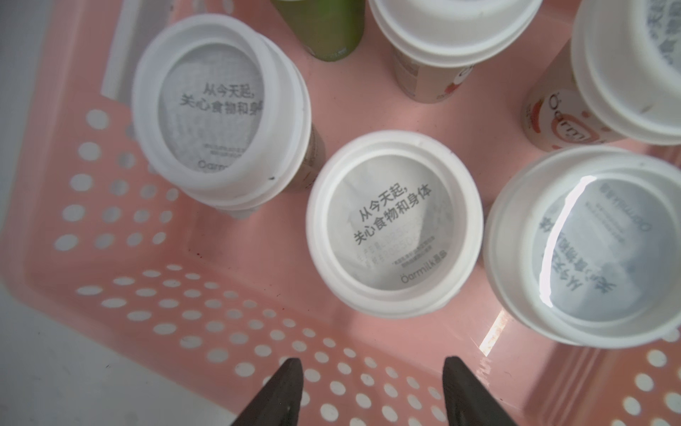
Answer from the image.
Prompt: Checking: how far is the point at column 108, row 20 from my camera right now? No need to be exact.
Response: about 10 cm

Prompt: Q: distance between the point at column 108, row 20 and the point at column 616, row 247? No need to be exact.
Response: about 22 cm

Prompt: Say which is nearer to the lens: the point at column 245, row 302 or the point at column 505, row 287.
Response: the point at column 505, row 287

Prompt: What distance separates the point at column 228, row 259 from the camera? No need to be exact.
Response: about 18 cm

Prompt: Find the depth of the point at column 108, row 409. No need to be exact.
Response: about 20 cm

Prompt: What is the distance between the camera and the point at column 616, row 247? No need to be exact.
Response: about 9 cm

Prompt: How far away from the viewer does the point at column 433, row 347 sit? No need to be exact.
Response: about 17 cm

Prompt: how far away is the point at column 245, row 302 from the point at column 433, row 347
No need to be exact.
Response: about 13 cm

